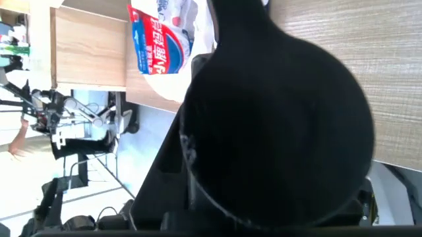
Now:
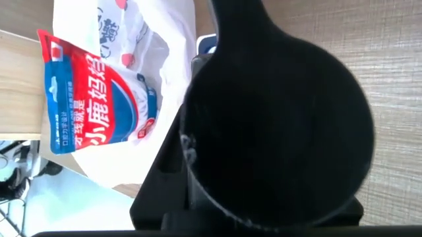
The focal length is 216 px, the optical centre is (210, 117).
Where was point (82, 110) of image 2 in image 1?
[151, 51]
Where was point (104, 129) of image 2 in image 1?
[163, 63]
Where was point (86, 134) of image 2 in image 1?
[154, 65]
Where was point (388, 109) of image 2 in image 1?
[322, 22]
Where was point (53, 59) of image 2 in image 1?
[135, 21]
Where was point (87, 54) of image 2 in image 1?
[151, 17]
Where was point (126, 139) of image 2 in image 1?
[177, 72]
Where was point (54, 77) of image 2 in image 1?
[136, 30]
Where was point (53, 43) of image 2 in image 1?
[133, 12]
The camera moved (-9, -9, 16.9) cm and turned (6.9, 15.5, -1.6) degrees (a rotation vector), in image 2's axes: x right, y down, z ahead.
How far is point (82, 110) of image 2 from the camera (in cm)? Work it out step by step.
Same point in image 1: (151, 51)
Lens distortion: small
With the camera's turn undone = (151, 51) rotated by (-6.9, -15.5, 1.6) degrees = (86, 70)
Parallax in y = 70 - 110 = -40 px
Pixels from centre = 70 - 117 = -47 px
Depth = (focal length * move down - pixels from centre * move ahead) / parallax = (216 * (-9) - (-47) * 16.9) / (-40) = (-1944 - (-794.3)) / (-40) = -1149.7 / (-40) = 28.7 cm
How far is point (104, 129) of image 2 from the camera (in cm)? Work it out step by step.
Same point in image 1: (163, 63)
Lens distortion: small
With the camera's turn undone = (163, 63) rotated by (-6.9, -15.5, 1.6) degrees = (100, 84)
Parallax in y = 84 - 129 = -45 px
Pixels from centre = 84 - 117 = -33 px
Depth = (focal length * move down - pixels from centre * move ahead) / parallax = (216 * (-9) - (-33) * 16.9) / (-45) = (-1944 - (-557.7)) / (-45) = -1386.3 / (-45) = 30.8 cm
